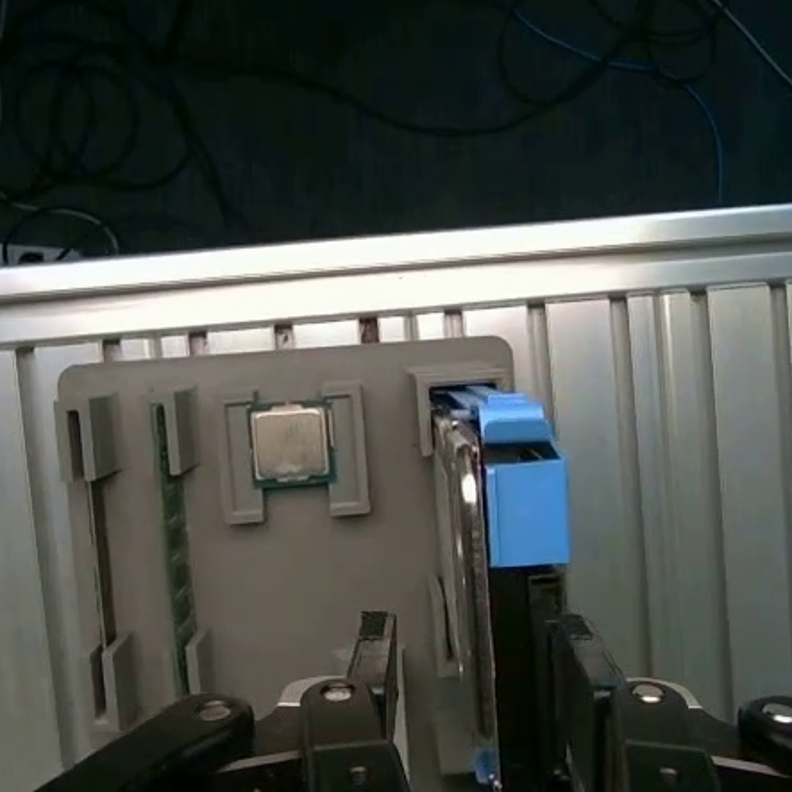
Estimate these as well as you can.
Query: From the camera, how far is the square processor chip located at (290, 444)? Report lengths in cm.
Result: around 31.3 centimetres
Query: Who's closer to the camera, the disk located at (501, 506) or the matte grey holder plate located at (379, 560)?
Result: the disk
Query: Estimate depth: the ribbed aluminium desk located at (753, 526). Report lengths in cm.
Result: around 34.6 centimetres
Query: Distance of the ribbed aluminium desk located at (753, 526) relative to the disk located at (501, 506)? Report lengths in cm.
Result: around 22.5 centimetres
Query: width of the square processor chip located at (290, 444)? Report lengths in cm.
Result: around 3.3 centimetres
